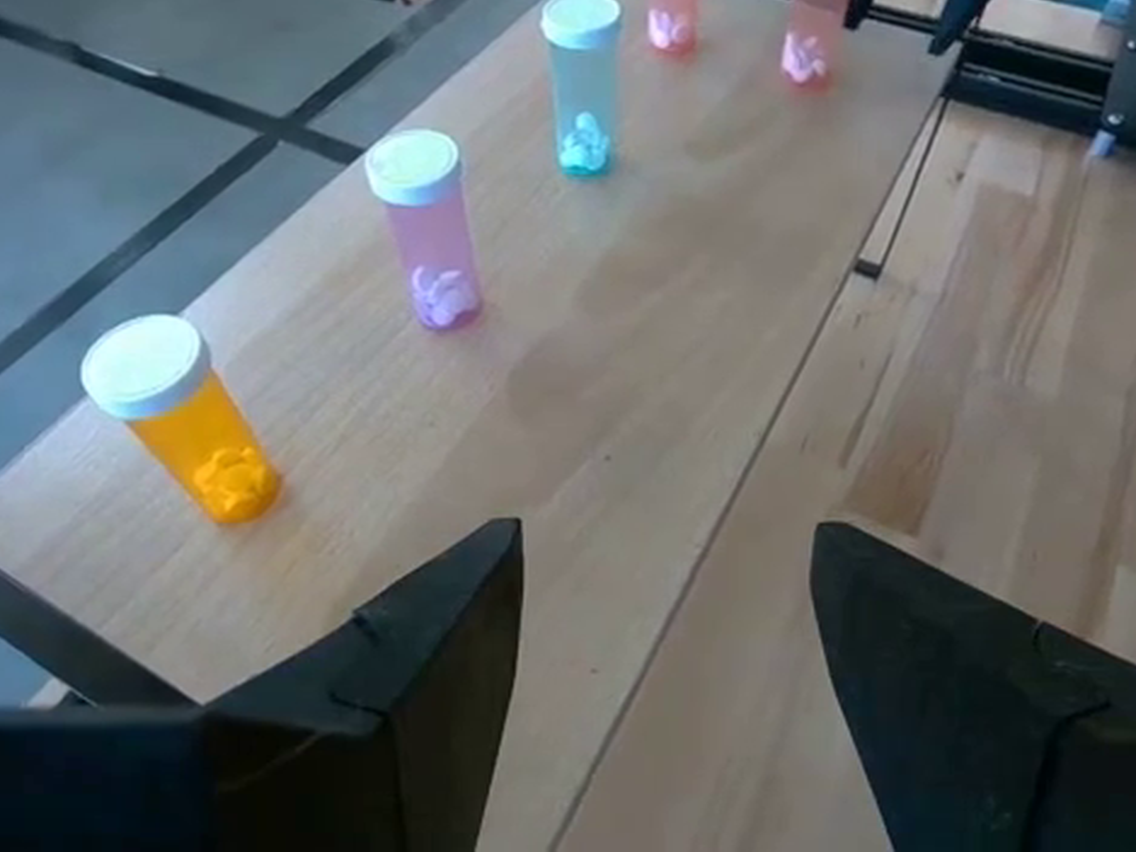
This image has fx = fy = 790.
A gripper closing on the orange bottle near (151, 381) needs an opening of about 0.024 m.
The pink bottle near (415, 158) has a depth from the camera of 0.221 m.
The overall length of the orange bottle near (151, 381) works out to 0.063 m.
The z-distance from the camera to the orange bottle near (151, 381) is 0.175 m.
